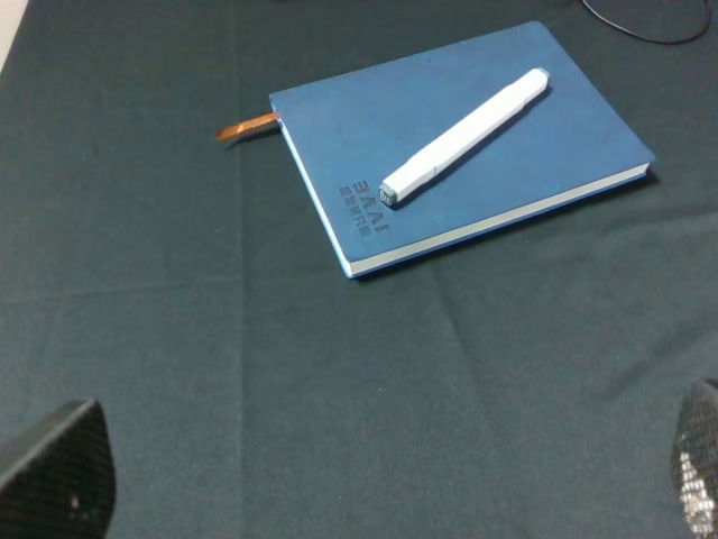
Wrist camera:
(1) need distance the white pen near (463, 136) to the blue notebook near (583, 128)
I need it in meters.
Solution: 0.082
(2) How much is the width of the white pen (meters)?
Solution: 0.019
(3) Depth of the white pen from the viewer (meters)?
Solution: 0.424
